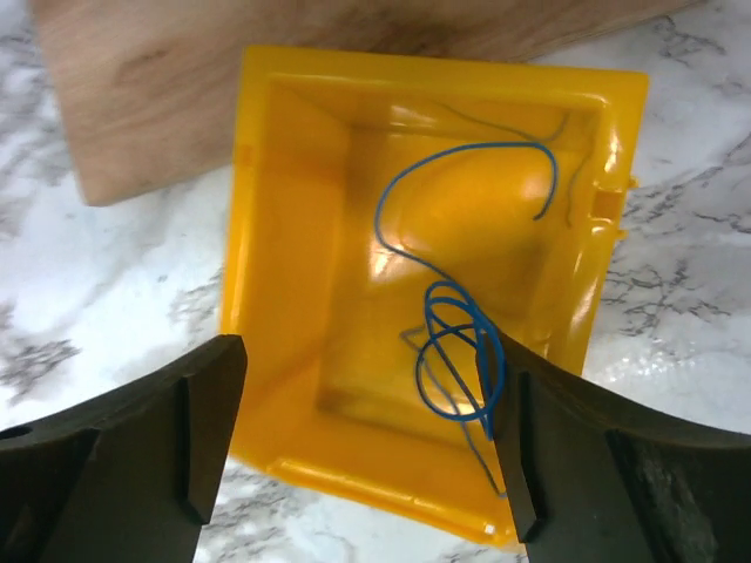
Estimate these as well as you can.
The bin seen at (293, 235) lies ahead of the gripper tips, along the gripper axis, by 0.051 m.
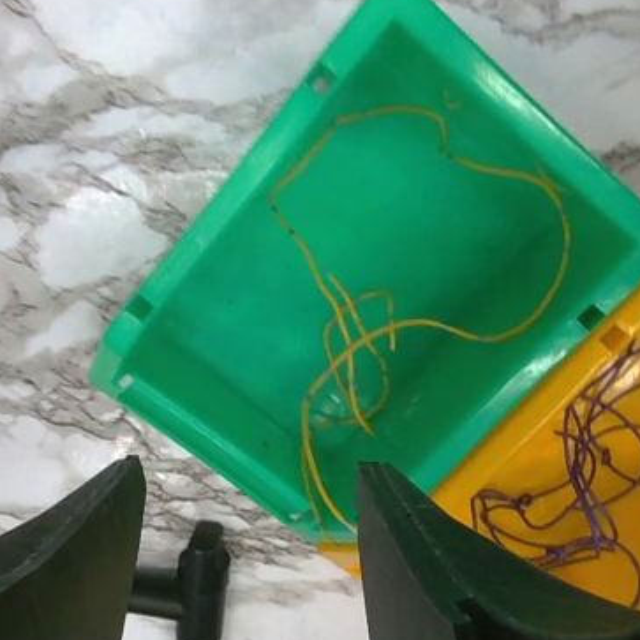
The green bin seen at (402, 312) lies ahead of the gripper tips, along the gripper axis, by 0.136 m.
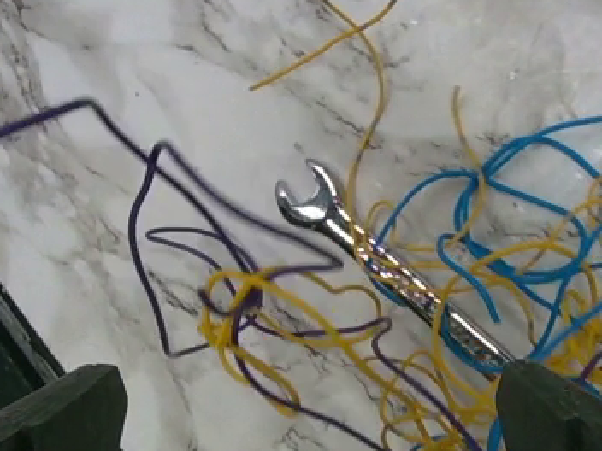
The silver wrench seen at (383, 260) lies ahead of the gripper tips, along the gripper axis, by 0.082 m.
